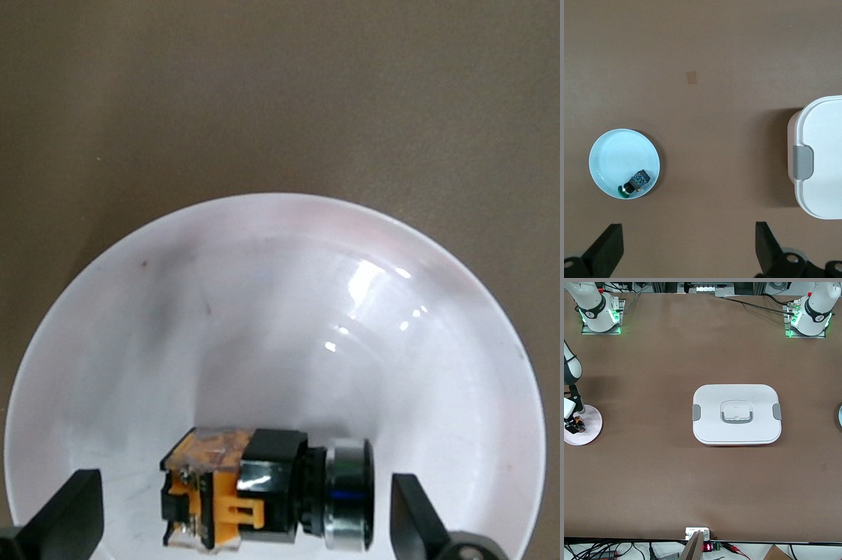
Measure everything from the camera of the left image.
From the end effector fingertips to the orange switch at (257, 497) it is 1.6 cm.
